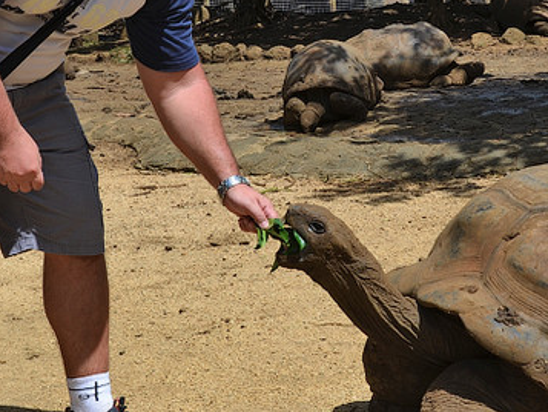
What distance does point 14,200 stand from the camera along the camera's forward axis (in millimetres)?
3111

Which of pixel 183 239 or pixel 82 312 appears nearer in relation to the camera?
pixel 82 312

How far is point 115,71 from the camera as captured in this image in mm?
13503

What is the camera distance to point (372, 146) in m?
7.54

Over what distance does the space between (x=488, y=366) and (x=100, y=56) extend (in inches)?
517

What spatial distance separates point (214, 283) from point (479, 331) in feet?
7.79

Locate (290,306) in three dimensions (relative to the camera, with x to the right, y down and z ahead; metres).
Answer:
(0.07, 0.40, 4.67)

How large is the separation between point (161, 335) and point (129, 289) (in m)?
0.71

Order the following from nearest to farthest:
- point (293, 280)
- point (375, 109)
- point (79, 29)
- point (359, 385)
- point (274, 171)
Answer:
point (79, 29) < point (359, 385) < point (293, 280) < point (274, 171) < point (375, 109)

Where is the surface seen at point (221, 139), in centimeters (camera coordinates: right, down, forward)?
(-14, -18, 321)

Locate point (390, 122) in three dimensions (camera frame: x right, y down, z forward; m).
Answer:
(0.86, -0.62, 8.56)

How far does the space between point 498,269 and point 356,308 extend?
15.0 inches

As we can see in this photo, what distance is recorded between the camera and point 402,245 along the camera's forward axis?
550cm

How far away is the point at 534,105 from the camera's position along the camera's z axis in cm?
851

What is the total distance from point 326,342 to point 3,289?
1.73 metres

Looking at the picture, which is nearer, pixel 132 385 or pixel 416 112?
pixel 132 385

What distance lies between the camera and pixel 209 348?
422cm

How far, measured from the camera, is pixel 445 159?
7.19 metres

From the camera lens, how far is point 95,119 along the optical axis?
9.51 metres

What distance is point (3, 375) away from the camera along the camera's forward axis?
4.08 metres

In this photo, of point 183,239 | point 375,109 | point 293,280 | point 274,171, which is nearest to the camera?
point 293,280

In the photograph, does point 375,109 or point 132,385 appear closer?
point 132,385

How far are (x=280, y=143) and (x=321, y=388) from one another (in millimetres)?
4259
